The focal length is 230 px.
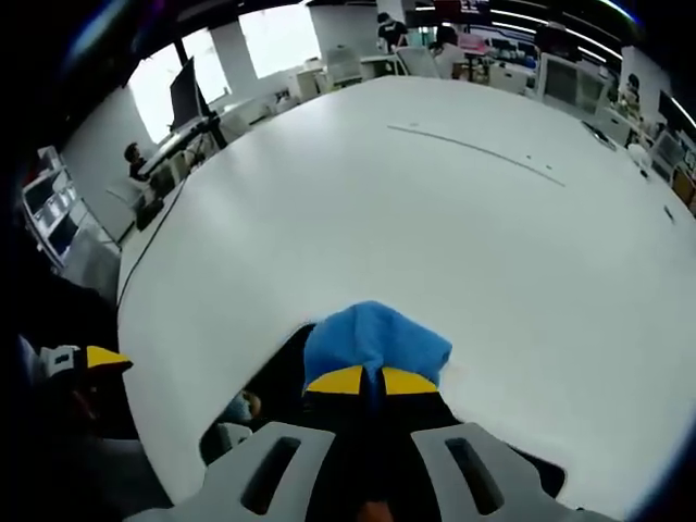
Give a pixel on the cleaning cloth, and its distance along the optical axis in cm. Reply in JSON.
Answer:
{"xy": [375, 339], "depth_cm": 12.2}

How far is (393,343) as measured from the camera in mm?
119

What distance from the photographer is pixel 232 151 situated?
0.461m

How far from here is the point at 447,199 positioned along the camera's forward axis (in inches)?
8.40

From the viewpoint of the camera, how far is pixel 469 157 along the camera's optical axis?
0.257m

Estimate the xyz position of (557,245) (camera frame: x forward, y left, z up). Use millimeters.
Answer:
(159, -184, 20)

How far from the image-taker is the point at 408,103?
1.407 ft

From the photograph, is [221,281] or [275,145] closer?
[221,281]

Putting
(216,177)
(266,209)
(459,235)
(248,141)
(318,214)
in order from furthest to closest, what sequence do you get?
(248,141)
(216,177)
(266,209)
(318,214)
(459,235)

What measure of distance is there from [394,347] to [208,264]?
0.228 metres

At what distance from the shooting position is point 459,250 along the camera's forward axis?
17.6 cm

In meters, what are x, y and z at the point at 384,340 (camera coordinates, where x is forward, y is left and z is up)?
(0.121, -0.012, -0.041)

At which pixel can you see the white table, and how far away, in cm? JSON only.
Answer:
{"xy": [435, 218], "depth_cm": 20.1}

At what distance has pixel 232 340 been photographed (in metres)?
0.163

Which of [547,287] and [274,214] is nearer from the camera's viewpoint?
[547,287]

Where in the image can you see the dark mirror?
[277, 381]

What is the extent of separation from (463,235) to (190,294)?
0.937ft

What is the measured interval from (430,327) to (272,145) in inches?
17.90

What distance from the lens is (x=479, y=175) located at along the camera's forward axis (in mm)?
231

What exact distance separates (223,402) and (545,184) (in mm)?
406
